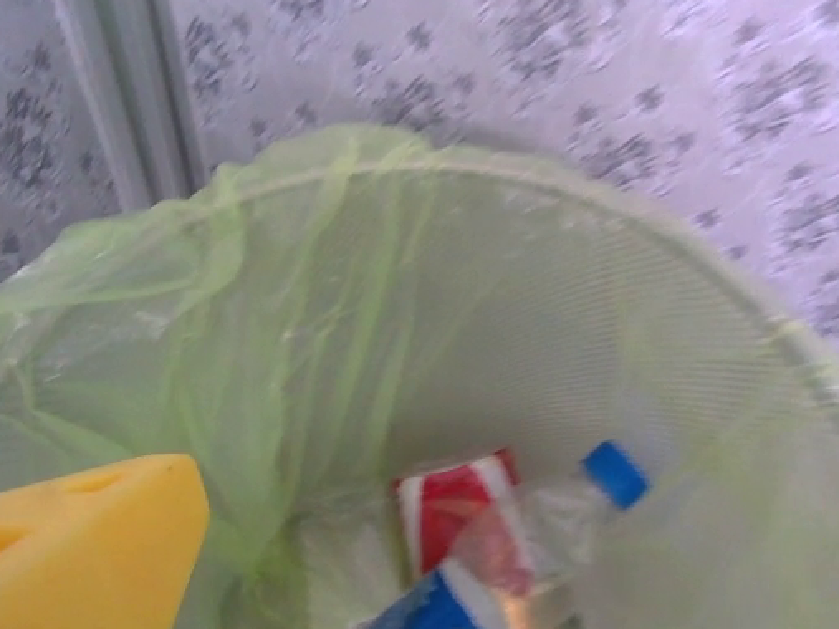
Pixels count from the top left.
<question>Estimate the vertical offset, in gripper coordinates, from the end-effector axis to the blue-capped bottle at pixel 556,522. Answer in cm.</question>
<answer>Down by 17.0 cm.</answer>
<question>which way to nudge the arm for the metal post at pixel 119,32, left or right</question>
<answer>Left.</answer>
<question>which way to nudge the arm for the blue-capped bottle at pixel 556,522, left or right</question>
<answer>Right.</answer>
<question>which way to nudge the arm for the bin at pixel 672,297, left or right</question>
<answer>Right.</answer>
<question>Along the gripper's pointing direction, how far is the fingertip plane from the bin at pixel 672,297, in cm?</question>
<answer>15.0 cm.</answer>
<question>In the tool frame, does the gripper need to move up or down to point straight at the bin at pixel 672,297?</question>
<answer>Down.</answer>
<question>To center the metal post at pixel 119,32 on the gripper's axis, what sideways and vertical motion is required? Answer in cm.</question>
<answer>Left by 19.2 cm / up by 3.3 cm.</answer>
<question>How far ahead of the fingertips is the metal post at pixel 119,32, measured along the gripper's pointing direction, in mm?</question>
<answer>247 mm.</answer>
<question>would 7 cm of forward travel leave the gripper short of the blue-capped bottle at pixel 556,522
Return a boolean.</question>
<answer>True</answer>
